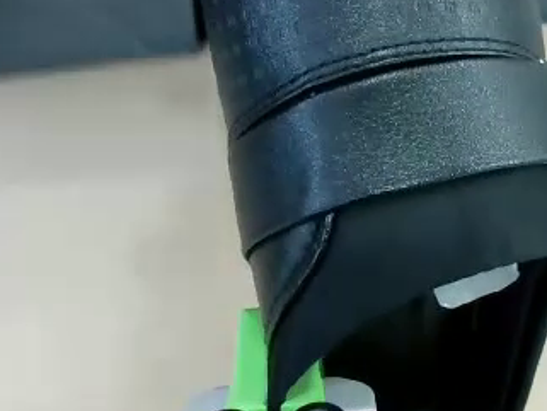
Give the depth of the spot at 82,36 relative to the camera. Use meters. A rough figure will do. 0.32 m
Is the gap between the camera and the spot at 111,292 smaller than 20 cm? nope
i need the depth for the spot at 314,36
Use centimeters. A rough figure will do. 11 cm
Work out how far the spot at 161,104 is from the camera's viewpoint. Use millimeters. 391 mm
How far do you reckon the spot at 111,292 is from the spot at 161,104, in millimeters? 128 mm
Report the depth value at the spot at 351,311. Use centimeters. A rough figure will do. 11 cm
